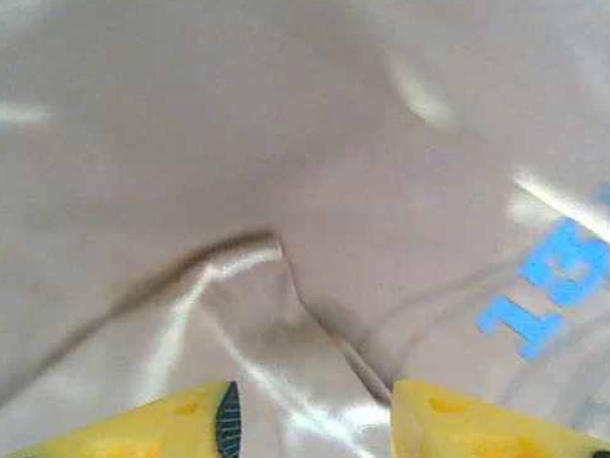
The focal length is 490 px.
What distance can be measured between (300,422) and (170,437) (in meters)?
0.091

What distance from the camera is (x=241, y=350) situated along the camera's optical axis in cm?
14.3

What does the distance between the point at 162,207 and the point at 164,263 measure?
0.051 ft

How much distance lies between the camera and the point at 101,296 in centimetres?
13.1

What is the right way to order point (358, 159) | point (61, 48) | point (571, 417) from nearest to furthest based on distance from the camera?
point (61, 48)
point (358, 159)
point (571, 417)

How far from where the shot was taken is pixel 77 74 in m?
0.113

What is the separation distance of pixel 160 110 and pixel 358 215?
5.8 cm

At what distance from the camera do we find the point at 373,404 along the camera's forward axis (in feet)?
0.516

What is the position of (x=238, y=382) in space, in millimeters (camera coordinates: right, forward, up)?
(-20, 147, -46)

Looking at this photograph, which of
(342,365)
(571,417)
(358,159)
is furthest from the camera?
(571,417)

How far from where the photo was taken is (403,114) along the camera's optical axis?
0.129 meters

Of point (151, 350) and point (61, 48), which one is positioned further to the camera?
point (151, 350)

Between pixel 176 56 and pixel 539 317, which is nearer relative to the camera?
pixel 176 56

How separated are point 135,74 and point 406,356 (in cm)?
11.2

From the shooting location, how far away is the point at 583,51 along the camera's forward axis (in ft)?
0.430

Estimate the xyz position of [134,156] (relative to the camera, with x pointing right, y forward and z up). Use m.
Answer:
(-0.042, 0.121, 0.018)

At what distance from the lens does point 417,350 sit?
15.4 cm

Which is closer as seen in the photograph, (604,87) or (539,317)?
(604,87)

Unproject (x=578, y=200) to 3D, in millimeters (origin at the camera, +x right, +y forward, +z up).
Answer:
(82, 146, 9)

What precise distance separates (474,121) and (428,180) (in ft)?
0.065

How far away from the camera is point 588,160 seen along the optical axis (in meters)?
0.142

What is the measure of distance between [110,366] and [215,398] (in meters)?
0.069

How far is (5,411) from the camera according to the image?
137mm
